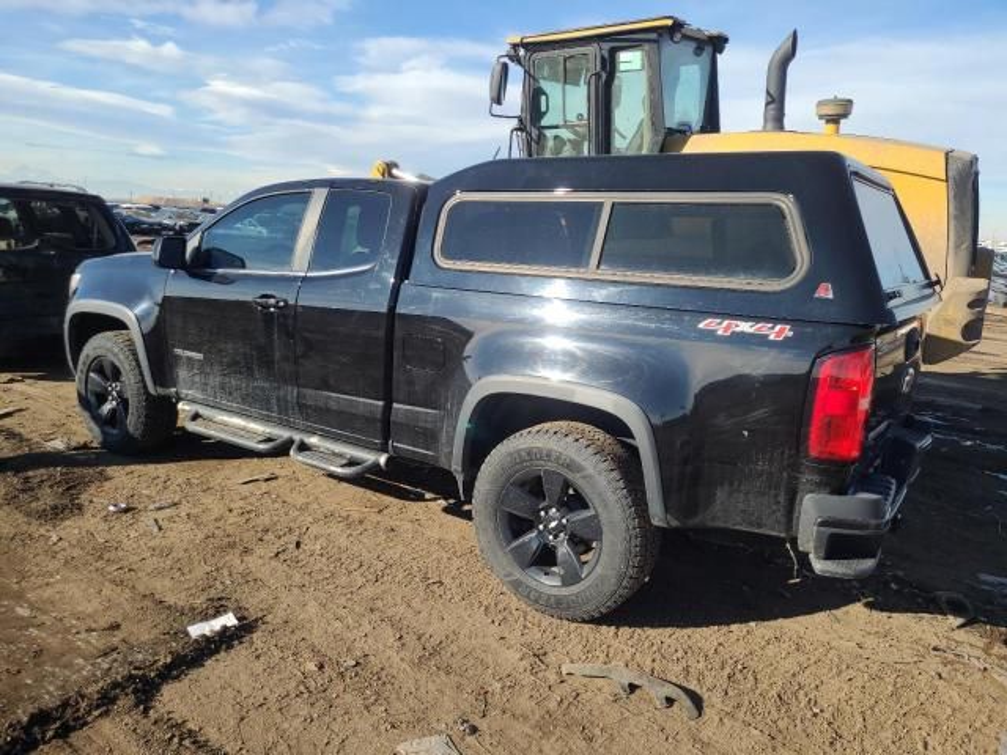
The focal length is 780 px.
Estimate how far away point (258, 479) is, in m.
5.180
